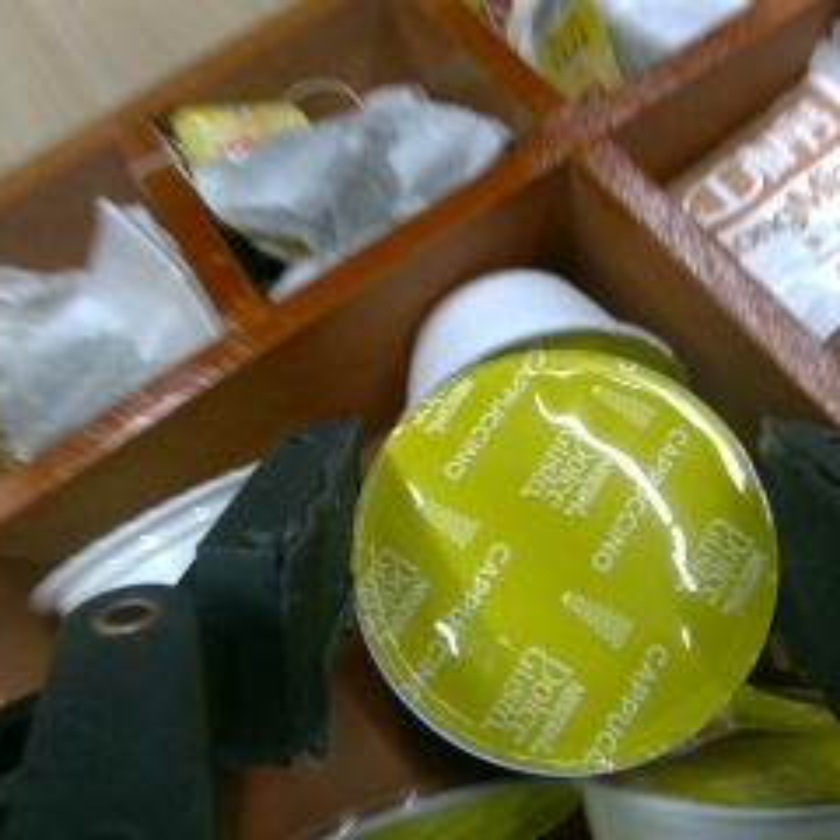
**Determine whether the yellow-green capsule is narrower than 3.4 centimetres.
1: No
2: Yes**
1: No

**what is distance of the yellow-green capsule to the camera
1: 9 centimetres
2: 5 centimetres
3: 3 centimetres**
1: 9 centimetres

